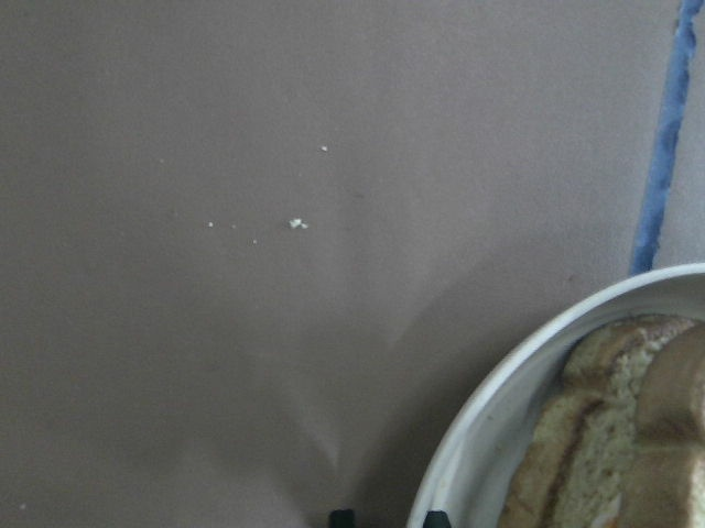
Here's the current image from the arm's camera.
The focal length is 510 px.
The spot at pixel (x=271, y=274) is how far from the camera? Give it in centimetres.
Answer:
Close to 15.2 centimetres.
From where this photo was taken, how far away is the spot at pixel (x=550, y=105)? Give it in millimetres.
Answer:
It's about 169 millimetres away.
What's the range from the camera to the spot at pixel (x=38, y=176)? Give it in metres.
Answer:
0.138 metres.
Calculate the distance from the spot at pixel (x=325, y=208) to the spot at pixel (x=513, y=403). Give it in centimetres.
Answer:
About 8.4 centimetres, straight-line.
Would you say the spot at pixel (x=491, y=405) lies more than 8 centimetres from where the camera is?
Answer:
Yes.
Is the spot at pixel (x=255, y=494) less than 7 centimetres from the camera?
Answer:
No.
